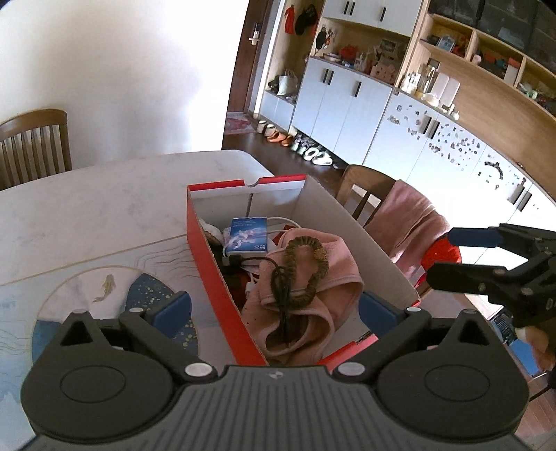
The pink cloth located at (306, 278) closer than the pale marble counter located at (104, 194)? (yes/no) Yes
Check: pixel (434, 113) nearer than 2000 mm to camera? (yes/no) Yes
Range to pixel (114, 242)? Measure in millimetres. 363
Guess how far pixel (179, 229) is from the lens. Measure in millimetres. 420
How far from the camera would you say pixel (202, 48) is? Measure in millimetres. 961
